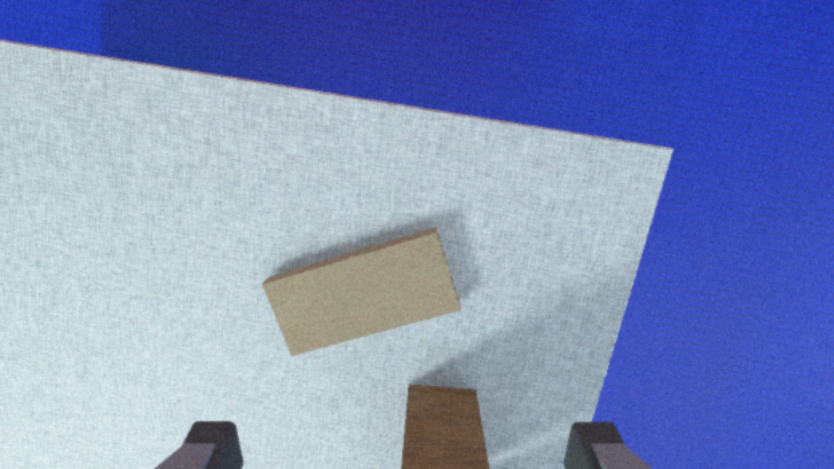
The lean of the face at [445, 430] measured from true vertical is 0°.
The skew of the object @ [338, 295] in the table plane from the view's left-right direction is 17°.
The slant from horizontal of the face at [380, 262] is 0°.
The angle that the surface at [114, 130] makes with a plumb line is 90°.
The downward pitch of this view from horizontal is 76°.
